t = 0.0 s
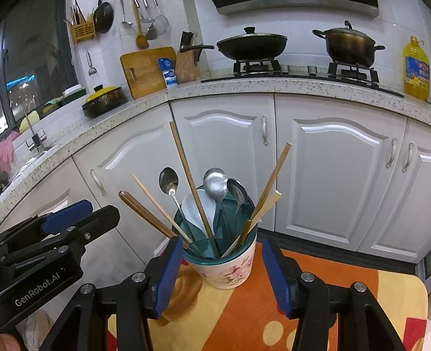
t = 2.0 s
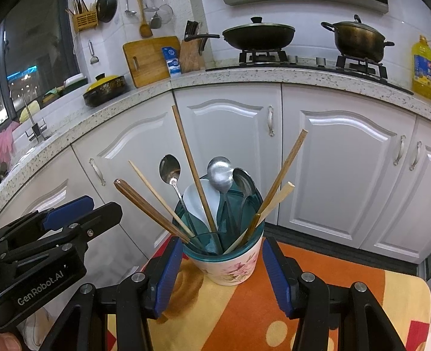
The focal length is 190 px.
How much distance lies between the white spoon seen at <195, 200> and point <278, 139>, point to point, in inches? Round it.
18 inches
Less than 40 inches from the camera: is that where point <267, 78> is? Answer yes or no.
Yes
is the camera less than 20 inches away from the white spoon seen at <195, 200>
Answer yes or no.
Yes
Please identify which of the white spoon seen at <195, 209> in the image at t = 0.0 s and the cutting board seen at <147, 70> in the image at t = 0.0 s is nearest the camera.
The white spoon
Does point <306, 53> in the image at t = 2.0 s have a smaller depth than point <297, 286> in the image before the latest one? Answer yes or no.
No
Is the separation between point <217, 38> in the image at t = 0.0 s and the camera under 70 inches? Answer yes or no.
Yes
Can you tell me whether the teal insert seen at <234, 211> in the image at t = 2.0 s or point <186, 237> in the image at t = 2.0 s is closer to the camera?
Point <186, 237> in the image at t = 2.0 s
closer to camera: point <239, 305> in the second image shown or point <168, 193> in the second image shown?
Point <239, 305> in the second image shown
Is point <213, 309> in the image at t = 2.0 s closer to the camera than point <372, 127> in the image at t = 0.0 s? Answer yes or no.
Yes
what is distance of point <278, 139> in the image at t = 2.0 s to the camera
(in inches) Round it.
24 inches
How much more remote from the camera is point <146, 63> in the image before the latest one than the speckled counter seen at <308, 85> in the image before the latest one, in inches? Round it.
17 inches
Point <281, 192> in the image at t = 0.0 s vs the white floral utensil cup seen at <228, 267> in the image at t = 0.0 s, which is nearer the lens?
The white floral utensil cup seen at <228, 267> in the image at t = 0.0 s
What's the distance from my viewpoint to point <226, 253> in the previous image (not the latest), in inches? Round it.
9 inches
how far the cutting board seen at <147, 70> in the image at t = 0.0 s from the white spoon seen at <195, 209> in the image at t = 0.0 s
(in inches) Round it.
38 inches
